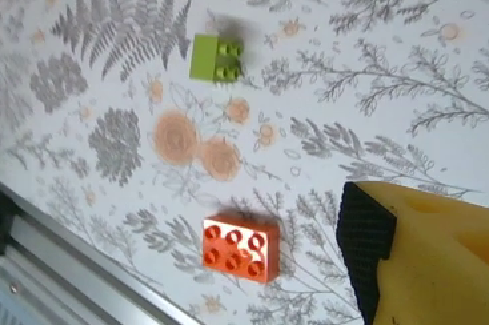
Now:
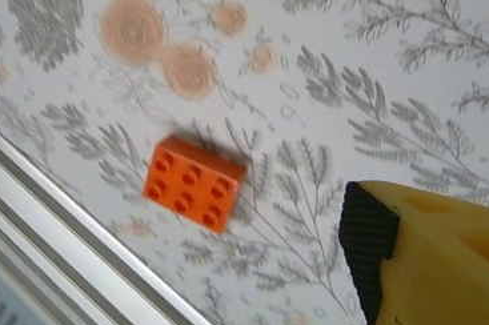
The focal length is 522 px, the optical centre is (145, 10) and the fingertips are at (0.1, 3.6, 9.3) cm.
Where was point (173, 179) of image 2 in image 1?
[221, 244]
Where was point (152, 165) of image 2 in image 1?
[203, 237]
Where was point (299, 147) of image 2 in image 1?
[311, 197]
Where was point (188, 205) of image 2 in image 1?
[236, 264]
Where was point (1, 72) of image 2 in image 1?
[90, 196]
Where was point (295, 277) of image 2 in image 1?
[341, 318]
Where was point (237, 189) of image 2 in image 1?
[276, 246]
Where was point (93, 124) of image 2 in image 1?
[162, 221]
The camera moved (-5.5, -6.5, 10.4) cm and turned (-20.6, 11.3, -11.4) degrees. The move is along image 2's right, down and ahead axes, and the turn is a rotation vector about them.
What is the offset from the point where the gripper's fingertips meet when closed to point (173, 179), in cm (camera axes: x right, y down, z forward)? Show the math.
Same point in image 1: (221, 244)
Lens distortion: small
Corrected for the turn = (221, 244) rotated by (20.6, -11.3, 11.4) degrees = (89, 42)
Disparity in y = 42 − 179 = -137 px
Pixels from centre = 42 − 10 = 32 px
Depth = (focal length × move down − pixels from centre × move ahead) / disparity = (522 × (-6.5) − 32 × 10.4) / (-137) = (-3393 − 332.8) / (-137) = -3725.8 / (-137) = 27.2 cm
Right of the camera = (x − centre x) × depth / focal length = (173 − 145) × 27.2 / 522 = 1.5 cm
Down from the camera = (y − centre y) × depth / focal length = (179 − 10) × 27.2 / 522 = 8.8 cm
Offset = (right, down, depth) − fingertips = (1.5, 8.8, 27.2) − (0.1, 3.6, 9.3) = (1.4, 5.2, 17.9) cm
Is that point where the fingertips would close? no
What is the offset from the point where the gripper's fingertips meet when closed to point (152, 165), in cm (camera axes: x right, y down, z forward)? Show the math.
Same point in image 1: (203, 237)
Lens distortion: small
Corrected for the turn = (203, 237) rotated by (20.6, -11.3, 11.4) degrees = (74, 34)
Disparity in y = 34 − 165 = -131 px
Pixels from centre = 34 − 10 = 24 px
Depth = (focal length × move down − pixels from centre × move ahead) / disparity = (522 × (-6.5) − 24 × 10.4) / (-131) = (-3393 − 249.6) / (-131) = -3642.6 / (-131) = 27.8 cm
Right of the camera = (x − centre x) × depth / focal length = (152 − 145) × 27.8 / 522 = 0.4 cm
Down from the camera = (y − centre y) × depth / focal length = (165 − 10) × 27.8 / 522 = 8.3 cm
Offset = (right, down, depth) − fingertips = (0.4, 8.3, 27.8) − (0.1, 3.6, 9.3) = (0.3, 4.7, 18.5) cm
Is that point where the fingertips would close? no
